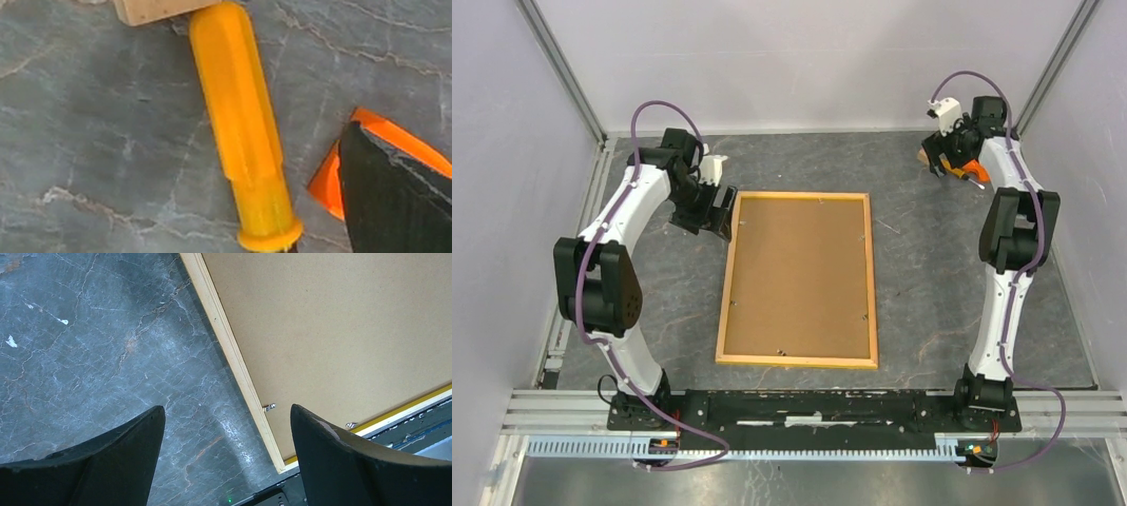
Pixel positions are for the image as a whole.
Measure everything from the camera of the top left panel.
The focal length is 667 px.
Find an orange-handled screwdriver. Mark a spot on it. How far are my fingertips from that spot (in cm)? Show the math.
Where the fingertips would meet: pixel (161, 143), depth ≈ 15.0 cm
Orange-handled screwdriver: pixel (243, 128), depth ≈ 18.5 cm
Ahead = object depth − fingertip depth = 18.5 − 15.0 = 3.5 cm
Right of the fingertips ≈ 2.2 cm
Down from the fingertips ≈ 0.0 cm
Distance = √(ahead² + right² + down²) = √(3.5² + 2.2² + 0.0²) = 4.1 cm
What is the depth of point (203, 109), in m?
0.20
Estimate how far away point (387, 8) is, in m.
0.21
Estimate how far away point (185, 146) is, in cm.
20.1
